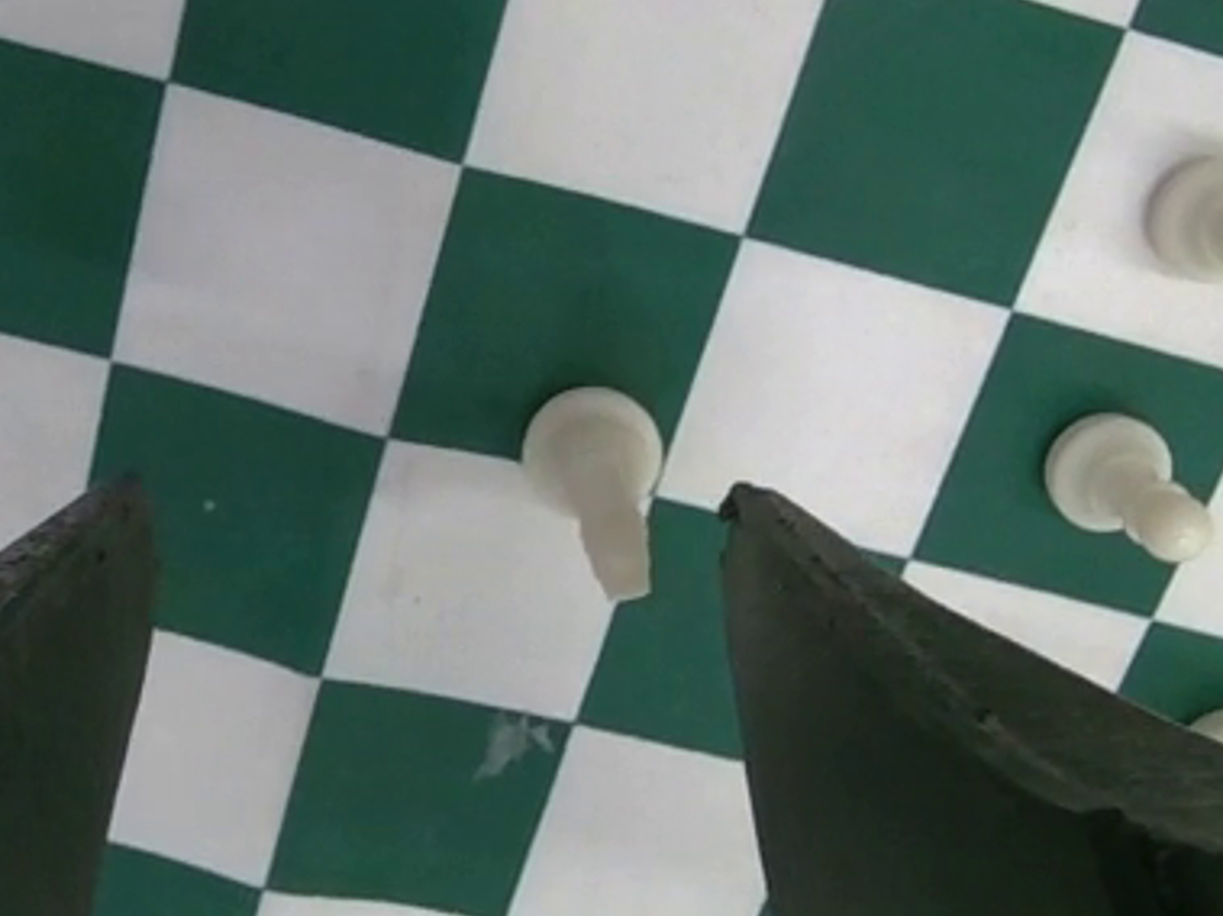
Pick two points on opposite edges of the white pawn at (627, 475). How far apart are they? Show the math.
Real size ≈ 1.5 cm
Opposite edges: (568, 515), (662, 453)
Size in pixels = √((662 − 568)² + (515 − 453)²) = 113 px
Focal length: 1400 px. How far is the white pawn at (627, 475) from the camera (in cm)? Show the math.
Depth = focal length × real size ÷ size in pixels = 1400 × 1.5 ÷ 113 = 18.6 cm
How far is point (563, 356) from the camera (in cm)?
18.1
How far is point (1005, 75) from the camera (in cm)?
17.0
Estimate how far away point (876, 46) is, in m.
0.169
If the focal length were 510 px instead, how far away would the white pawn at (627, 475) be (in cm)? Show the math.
Depth = focal length × real size ÷ size in pixels = 510 × 1.5 ÷ 113 = 6.8 cm
